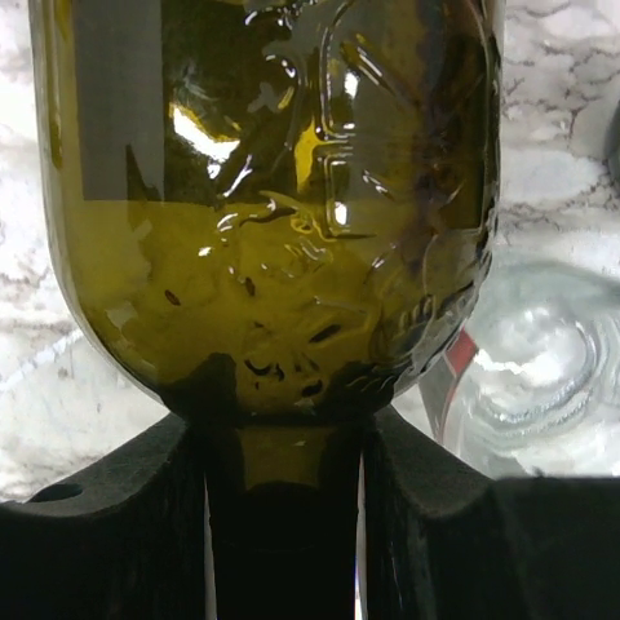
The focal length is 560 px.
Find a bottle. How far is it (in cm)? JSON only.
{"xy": [270, 128], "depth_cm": 6.4}
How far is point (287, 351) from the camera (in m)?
0.07
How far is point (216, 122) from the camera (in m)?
0.07
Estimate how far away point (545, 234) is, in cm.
25.9
